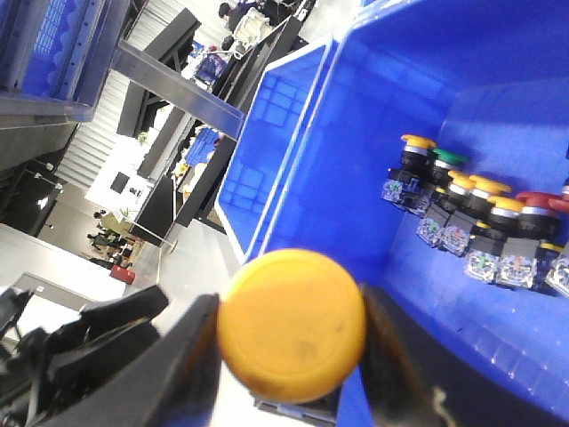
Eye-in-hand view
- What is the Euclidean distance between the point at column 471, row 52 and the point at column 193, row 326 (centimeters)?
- 43.5 cm
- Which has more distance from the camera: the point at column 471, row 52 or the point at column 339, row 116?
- the point at column 339, row 116
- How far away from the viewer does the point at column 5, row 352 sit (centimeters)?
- 30.3 cm
